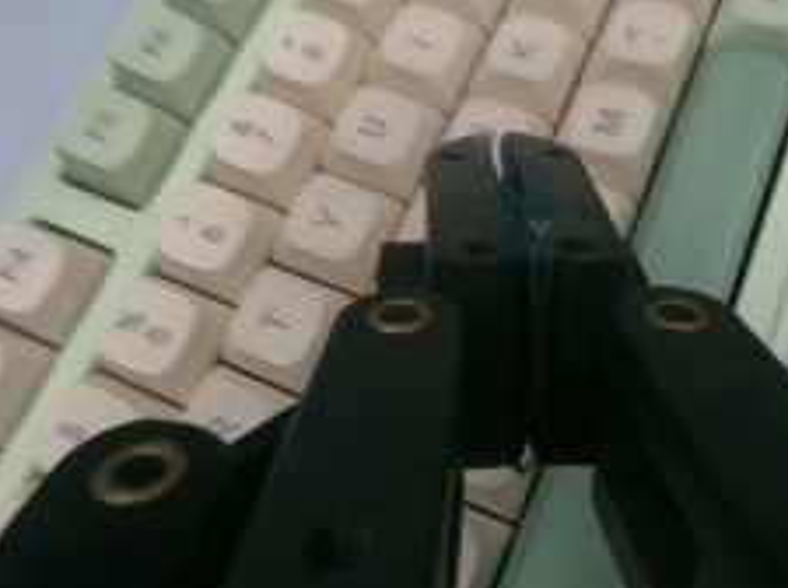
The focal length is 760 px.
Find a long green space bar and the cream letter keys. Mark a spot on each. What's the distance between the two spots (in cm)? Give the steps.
Long green space bar: pixel (709, 159), depth ≈ 12.4 cm
Cream letter keys: pixel (379, 141), depth ≈ 13.3 cm
Offset in the image plane ≈ 5.5 cm
Depth offset = 13.3 - 12.4 = 0.9 cm
Straight-line distance = sqrt(offset in the image plane^2 + depth offset^2) = sqrt(5.5^2 + 0.9^2) = 5.6 cm
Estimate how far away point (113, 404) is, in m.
0.119
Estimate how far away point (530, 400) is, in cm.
8.9
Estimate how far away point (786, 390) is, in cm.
6.7
